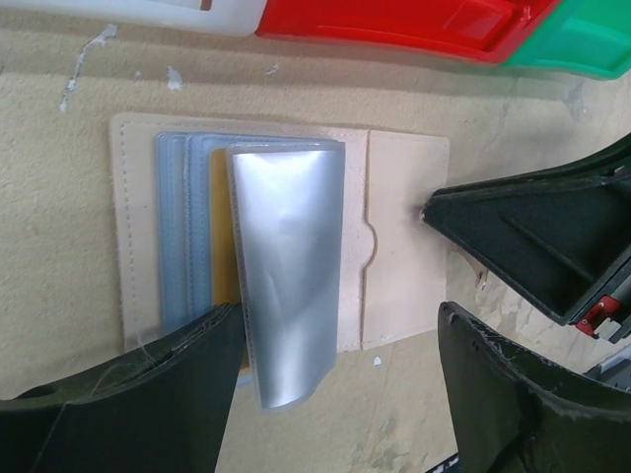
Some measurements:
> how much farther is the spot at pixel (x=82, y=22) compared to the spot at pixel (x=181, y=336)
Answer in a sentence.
The spot at pixel (x=82, y=22) sits 21 millimeters further back.
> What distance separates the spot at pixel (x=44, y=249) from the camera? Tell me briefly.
138 millimeters or so.
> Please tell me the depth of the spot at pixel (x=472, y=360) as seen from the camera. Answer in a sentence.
I'd say 99 millimeters.
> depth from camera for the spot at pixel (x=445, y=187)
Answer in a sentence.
That's 210 millimeters.
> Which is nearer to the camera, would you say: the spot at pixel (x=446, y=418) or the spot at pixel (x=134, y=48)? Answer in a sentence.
The nearer one is the spot at pixel (x=134, y=48).
